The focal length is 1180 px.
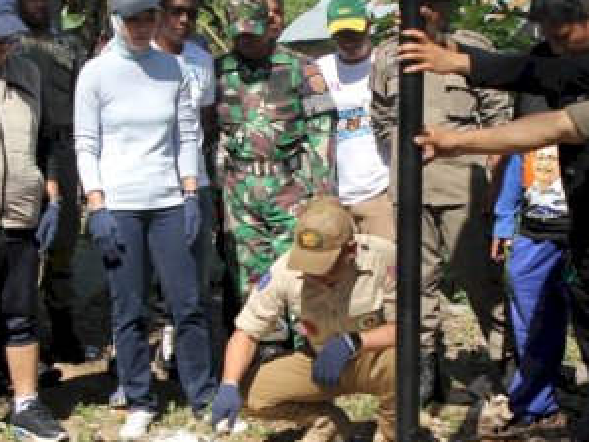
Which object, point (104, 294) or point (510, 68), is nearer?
point (510, 68)

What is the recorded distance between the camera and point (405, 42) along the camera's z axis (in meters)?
3.63

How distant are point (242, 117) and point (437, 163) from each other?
3.47 ft

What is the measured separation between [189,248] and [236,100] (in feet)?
3.07

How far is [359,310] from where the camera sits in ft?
16.5

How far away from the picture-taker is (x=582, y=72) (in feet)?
13.5

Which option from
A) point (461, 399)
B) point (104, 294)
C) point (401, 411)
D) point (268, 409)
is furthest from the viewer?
point (104, 294)

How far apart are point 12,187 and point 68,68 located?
1.51 meters

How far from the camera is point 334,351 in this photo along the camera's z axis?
4853mm

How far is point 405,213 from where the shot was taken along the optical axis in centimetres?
372

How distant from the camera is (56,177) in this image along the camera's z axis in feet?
19.8

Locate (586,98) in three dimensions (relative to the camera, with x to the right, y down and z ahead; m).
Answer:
(1.04, -0.44, 4.20)

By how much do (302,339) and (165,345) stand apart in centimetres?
183

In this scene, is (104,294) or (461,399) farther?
(104,294)

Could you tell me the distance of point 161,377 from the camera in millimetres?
6847

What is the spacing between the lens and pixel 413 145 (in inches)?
145

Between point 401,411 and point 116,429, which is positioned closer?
point 401,411

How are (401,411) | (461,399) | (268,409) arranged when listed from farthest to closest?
(461,399) > (268,409) > (401,411)

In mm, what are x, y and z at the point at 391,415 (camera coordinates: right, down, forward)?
(412, 824, 4983)

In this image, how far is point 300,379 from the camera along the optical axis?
201 inches

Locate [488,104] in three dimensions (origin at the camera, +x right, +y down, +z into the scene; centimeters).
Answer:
(99, -60, 602)

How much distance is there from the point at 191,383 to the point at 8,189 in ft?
4.32

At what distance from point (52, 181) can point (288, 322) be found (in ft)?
4.61
